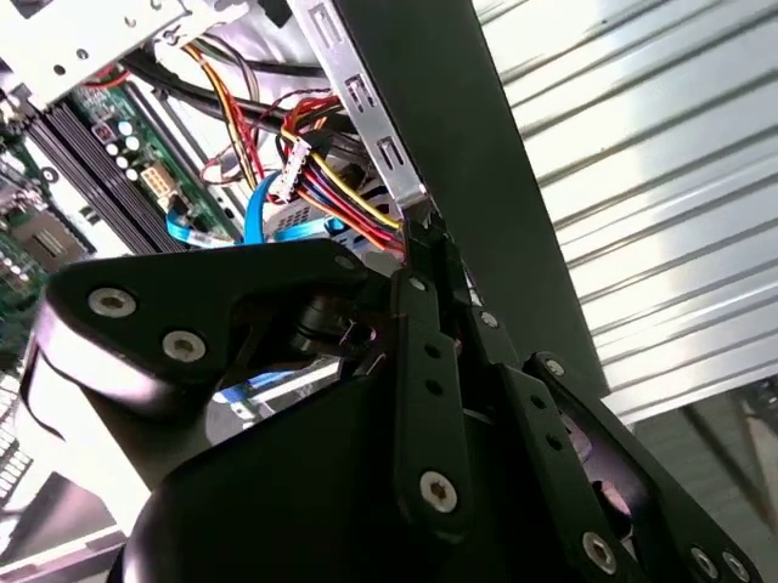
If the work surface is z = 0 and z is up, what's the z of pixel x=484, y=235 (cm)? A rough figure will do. Roughly 18 cm.
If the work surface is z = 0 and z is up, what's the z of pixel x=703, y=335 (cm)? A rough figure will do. Roughly 0 cm.
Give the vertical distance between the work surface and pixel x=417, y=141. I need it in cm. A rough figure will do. Roughly 18 cm.
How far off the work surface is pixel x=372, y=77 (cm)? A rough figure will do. Roughly 18 cm.
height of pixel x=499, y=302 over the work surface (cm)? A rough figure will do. Roughly 18 cm.
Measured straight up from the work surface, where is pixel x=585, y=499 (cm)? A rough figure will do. Roughly 29 cm.
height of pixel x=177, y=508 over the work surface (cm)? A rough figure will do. Roughly 30 cm.
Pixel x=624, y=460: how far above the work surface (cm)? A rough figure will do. Roughly 27 cm.
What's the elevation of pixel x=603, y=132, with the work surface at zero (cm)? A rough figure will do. Roughly 0 cm.
